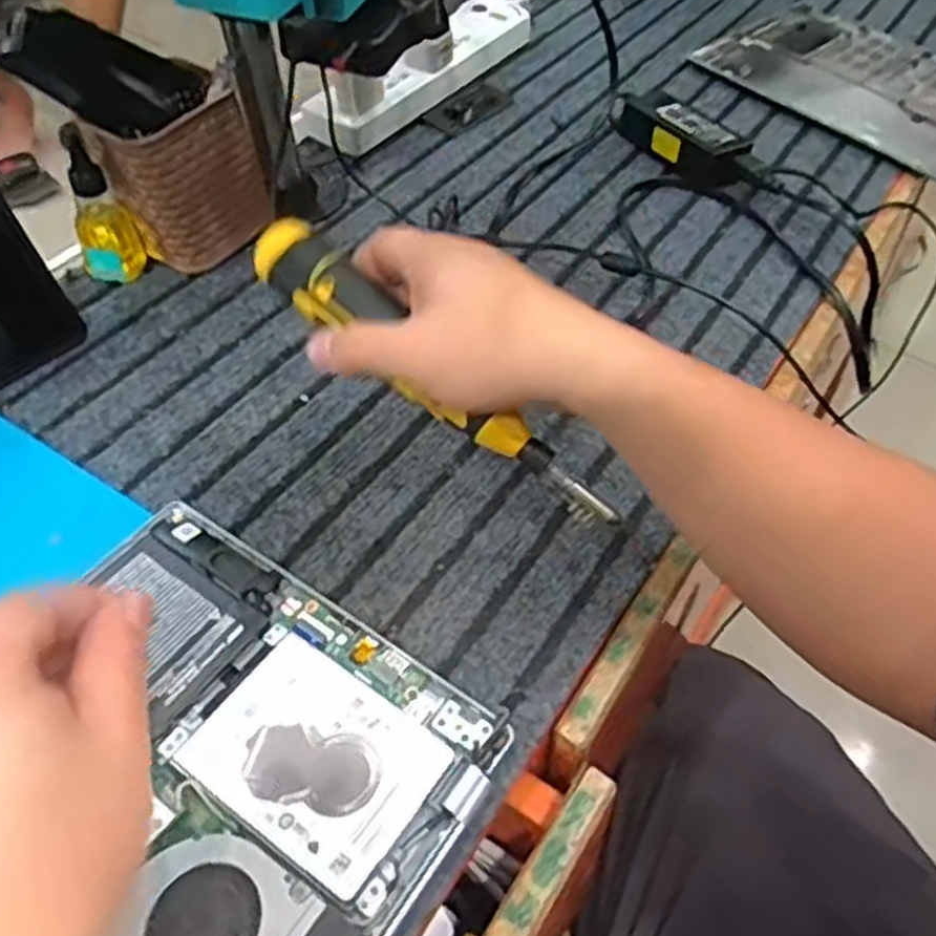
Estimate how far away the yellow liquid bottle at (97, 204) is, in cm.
53.6
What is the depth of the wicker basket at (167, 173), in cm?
55.8
